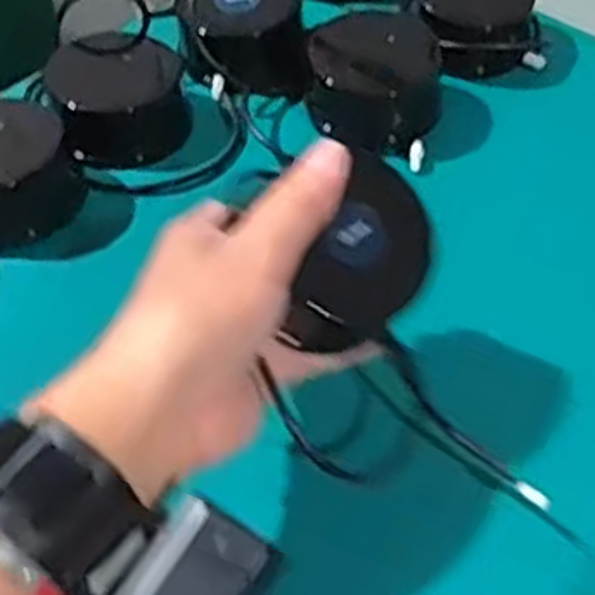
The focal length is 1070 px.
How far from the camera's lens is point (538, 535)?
1.339 feet

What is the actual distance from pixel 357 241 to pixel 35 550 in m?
0.16

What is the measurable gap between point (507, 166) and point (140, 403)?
31.5 cm

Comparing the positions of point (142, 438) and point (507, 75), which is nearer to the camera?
point (142, 438)

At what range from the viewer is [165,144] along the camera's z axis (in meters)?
0.58

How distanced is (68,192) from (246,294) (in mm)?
220

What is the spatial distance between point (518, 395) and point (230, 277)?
0.540 feet

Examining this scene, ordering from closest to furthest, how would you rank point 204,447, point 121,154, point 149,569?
point 149,569, point 204,447, point 121,154

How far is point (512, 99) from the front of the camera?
61.3cm

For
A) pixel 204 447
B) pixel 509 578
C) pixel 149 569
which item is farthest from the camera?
pixel 509 578

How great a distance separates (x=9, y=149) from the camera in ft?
1.71

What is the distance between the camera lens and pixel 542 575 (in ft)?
1.30

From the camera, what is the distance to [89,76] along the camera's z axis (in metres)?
0.60

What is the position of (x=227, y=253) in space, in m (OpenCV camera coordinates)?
(-0.023, -0.014, 0.364)

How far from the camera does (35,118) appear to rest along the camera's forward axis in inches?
20.60

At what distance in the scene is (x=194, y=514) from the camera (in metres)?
0.32

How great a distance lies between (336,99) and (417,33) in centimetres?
5.5

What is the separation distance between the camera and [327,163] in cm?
38.4

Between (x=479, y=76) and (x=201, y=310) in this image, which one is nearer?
(x=201, y=310)

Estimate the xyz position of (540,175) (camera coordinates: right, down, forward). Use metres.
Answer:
(0.132, -0.066, 0.580)

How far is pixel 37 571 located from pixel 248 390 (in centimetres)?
9.2

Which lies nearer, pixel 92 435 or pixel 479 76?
pixel 92 435

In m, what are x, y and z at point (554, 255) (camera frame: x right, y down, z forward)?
(0.136, -0.022, 0.560)
